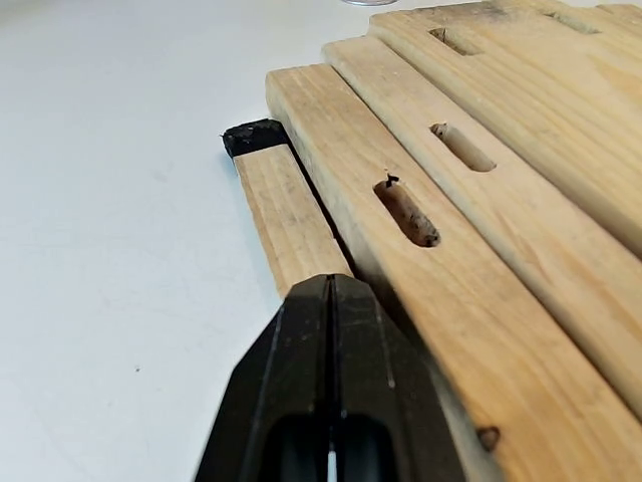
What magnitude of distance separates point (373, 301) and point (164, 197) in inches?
4.19

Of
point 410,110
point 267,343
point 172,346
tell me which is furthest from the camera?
point 410,110

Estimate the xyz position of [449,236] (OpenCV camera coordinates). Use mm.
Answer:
(37, -8, 91)

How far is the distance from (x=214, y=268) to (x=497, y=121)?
0.406 ft

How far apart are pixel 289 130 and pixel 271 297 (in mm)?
79

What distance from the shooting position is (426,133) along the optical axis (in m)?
0.121

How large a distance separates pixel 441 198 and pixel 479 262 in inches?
1.03

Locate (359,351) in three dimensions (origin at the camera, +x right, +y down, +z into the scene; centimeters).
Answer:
(0.7, 1.9, 6.4)

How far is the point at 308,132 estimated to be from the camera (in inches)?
4.85

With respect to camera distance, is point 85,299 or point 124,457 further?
point 85,299

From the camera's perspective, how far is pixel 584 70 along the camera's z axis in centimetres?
13.9

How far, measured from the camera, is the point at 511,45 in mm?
155

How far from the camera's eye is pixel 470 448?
6.5 cm

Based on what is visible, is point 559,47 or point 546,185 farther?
point 559,47

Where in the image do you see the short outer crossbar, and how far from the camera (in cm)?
(285, 211), 11.4 cm

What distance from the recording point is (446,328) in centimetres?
7.5

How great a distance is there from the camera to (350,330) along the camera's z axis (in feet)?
0.229

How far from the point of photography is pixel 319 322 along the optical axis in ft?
0.237
